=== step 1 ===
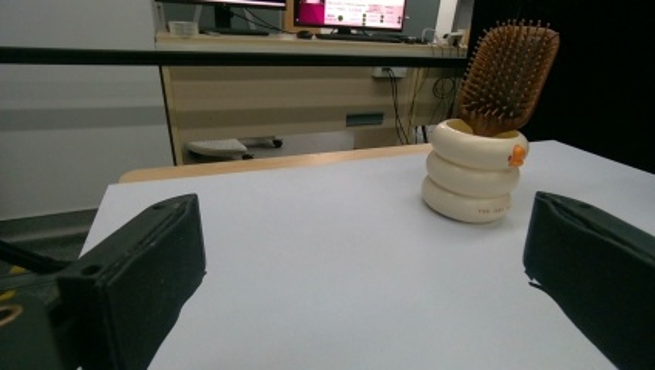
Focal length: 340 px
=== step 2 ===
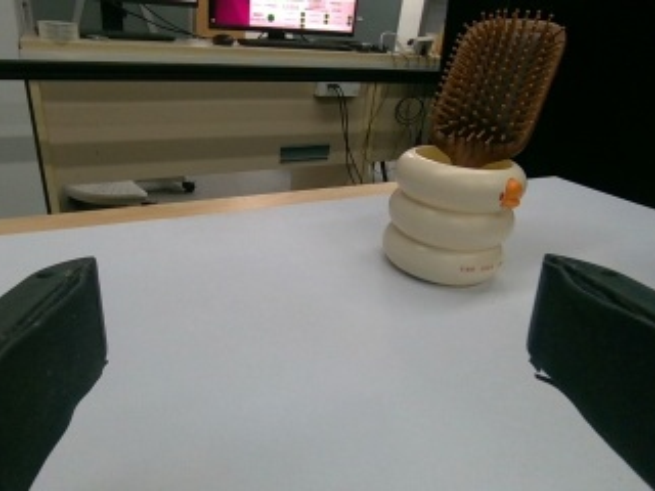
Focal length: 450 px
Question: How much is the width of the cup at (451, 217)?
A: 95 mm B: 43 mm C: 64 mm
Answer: A

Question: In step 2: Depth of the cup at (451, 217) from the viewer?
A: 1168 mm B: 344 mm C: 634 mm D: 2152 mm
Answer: B

